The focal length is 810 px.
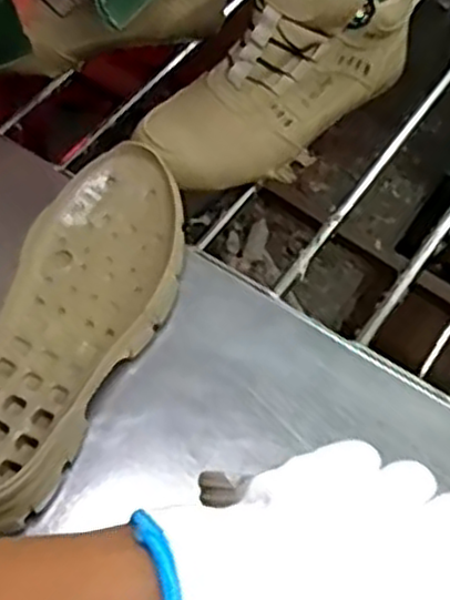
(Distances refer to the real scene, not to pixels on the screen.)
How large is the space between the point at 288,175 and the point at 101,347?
0.480 meters

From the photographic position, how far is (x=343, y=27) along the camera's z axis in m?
0.575

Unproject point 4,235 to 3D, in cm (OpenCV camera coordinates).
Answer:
(-18.1, -5.3, 65.0)

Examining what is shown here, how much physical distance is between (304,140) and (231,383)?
21.5cm

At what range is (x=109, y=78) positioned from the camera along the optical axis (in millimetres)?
937

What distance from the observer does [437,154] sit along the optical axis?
0.944m

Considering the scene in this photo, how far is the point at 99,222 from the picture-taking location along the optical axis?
56.0 centimetres

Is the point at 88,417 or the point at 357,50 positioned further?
the point at 357,50

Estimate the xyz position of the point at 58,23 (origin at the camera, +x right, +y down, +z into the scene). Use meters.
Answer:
(-0.139, -0.230, 0.647)

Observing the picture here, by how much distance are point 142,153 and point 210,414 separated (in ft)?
0.620

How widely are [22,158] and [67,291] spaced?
0.174 metres

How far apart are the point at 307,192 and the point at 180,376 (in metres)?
0.465

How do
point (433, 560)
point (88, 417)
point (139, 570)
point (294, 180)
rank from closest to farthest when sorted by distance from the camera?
1. point (139, 570)
2. point (433, 560)
3. point (88, 417)
4. point (294, 180)

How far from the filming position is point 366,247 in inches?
34.36

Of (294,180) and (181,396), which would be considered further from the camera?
(294,180)

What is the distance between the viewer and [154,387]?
0.527 meters

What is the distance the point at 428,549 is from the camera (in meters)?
0.354

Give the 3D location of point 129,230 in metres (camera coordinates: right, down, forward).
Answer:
(-0.067, -0.049, 0.556)

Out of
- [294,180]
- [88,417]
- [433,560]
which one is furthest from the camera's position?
[294,180]

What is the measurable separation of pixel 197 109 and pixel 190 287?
0.483 ft

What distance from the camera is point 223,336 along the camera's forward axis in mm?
539

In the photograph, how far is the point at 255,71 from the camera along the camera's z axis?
596 millimetres

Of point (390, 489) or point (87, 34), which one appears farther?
point (87, 34)
